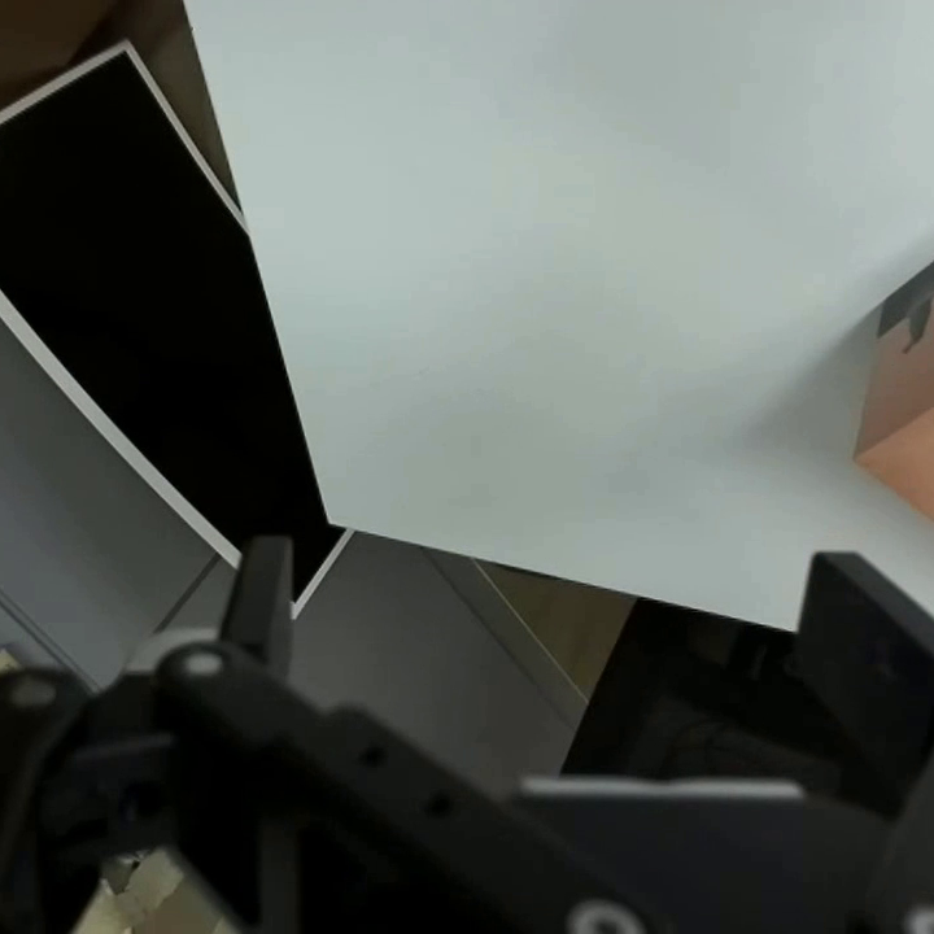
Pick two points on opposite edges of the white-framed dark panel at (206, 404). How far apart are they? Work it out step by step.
Real size ~ 80.0 cm
Endpoints: (7, 107), (322, 577)
Size in the image = sqrt((322 - 7)**2 + (577 - 107)**2) = 566 px
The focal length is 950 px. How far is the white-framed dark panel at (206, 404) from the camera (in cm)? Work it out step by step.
Depth = focal length * real size / size in the image = 950 * 80.0 / 566 = 134.3 cm
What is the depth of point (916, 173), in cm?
41.9
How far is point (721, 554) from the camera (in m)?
0.624
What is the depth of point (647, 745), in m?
0.807
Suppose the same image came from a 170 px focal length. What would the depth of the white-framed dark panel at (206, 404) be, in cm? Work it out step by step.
Depth = focal length * real size / size in the image = 170 * 80.0 / 566 = 24.0 cm
